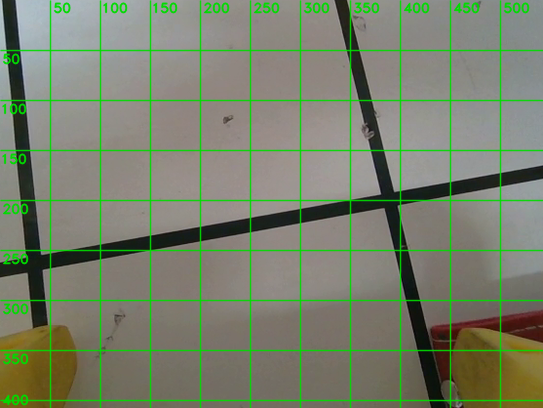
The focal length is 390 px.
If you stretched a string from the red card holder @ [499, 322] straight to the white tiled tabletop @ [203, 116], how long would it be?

The Euclidean distance from the red card holder @ [499, 322] to the white tiled tabletop @ [203, 116] measures 9.8 cm.

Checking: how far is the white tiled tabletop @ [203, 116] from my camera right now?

In camera coordinates, the white tiled tabletop @ [203, 116] has a depth of 11.2 cm.

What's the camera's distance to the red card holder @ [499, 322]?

From the lens, the red card holder @ [499, 322] is about 10.1 cm away.

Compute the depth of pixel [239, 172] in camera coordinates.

Looking through the camera, pixel [239, 172] is about 11.0 cm away.

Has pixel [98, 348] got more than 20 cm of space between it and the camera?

nope

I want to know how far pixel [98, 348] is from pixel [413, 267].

Straight-line distance, pixel [98, 348] to pixel [413, 267]: 8.8 cm.

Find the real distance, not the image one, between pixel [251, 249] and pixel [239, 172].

The 3D distance between pixel [251, 249] and pixel [239, 172] comes to 2.2 cm.

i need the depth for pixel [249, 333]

Pixel [249, 333] appears at a camera distance of 10.3 cm.

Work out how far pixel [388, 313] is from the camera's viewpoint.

Looking through the camera, pixel [388, 313] is about 10.7 cm away.

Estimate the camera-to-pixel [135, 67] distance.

Pixel [135, 67] is at a depth of 11.2 cm.

